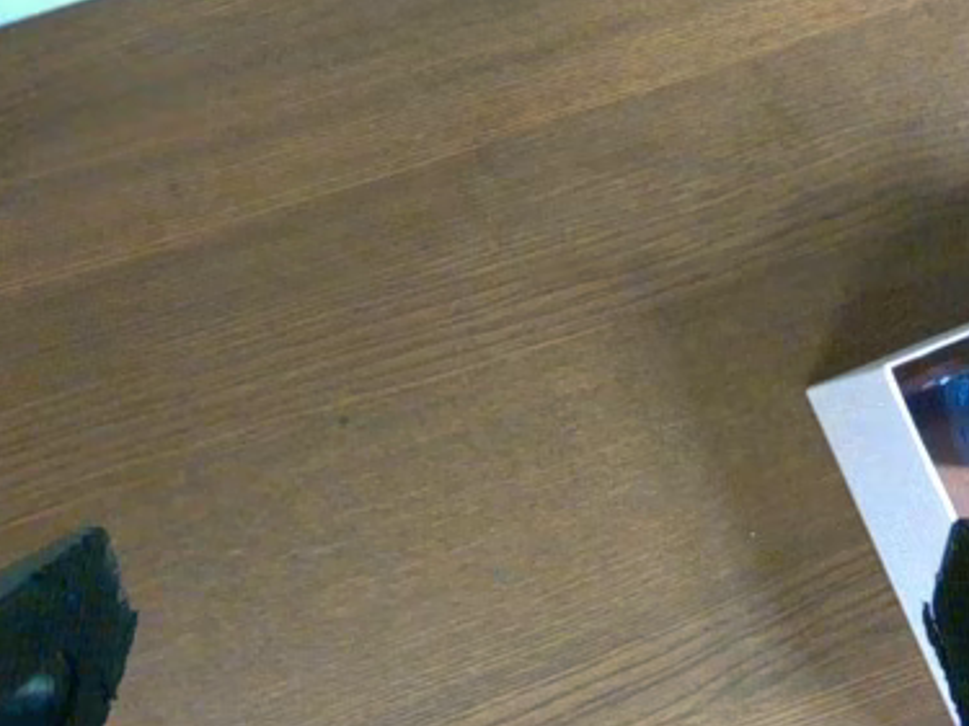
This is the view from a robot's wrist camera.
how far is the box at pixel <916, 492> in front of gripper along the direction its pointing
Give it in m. Estimated 0.167 m.
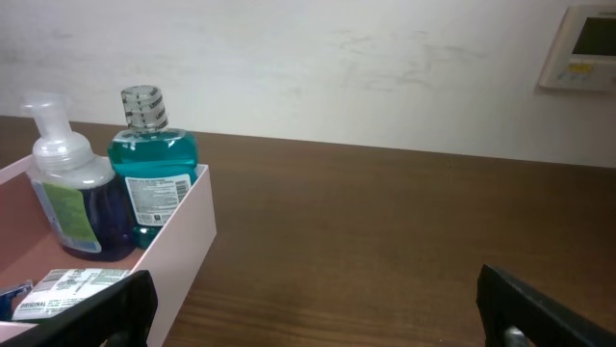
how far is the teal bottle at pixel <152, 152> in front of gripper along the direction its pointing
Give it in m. Estimated 0.189 m.
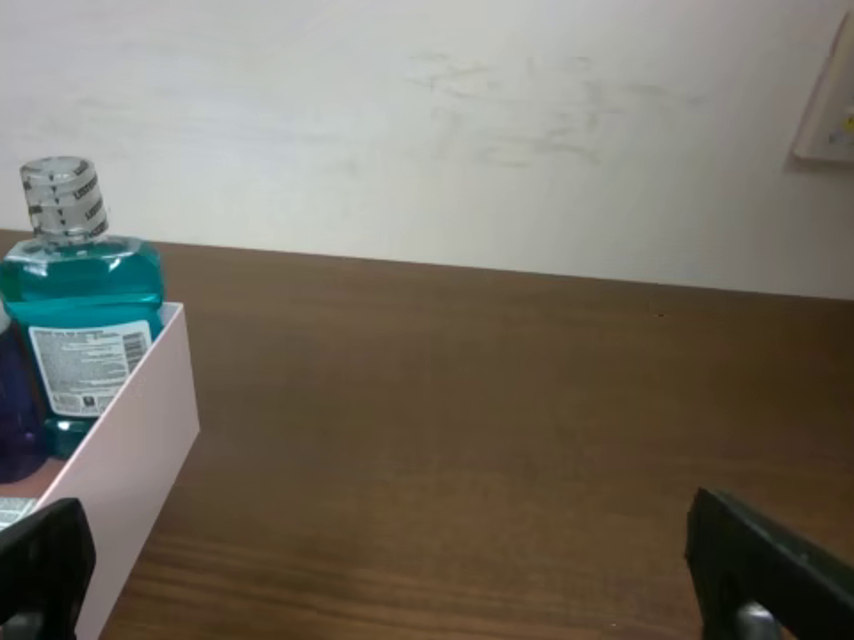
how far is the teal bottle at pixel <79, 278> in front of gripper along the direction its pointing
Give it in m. Estimated 0.188 m.
